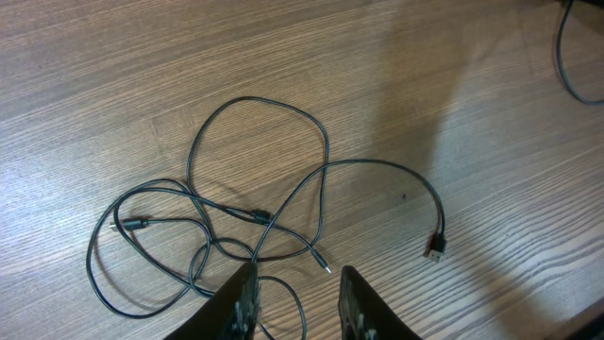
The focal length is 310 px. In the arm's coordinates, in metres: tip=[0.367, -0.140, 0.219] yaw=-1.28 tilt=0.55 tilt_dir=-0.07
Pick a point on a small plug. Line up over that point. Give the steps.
Small plug: pixel (437, 245)
Spot straight below the gripper: (255, 214)
Offset right in the picture ≈ 0.215 m
Offset up in the picture ≈ -0.039 m
Picture right, in the arm's axes = (cos(yaw), sin(yaw)) = (cos(-1.28), sin(-1.28)) = (0.287, -0.958)
Picture up, in the arm's axes = (-sin(yaw), cos(yaw)) = (0.958, 0.287)
Move = offset right * picture right + offset up * picture up = 0.215 * (0.287, -0.958) + (-0.039) * (0.958, 0.287) = (0.024, -0.217) m
New position = tip + move = (0.367, -0.140) + (0.024, -0.217) = (0.391, -0.357) m
Distance to move = sqrt(0.024^2 + (-0.217)^2) = 0.218 m
Lined up before the move (within 0.02 m)? 0.218 >= 0.02, so no
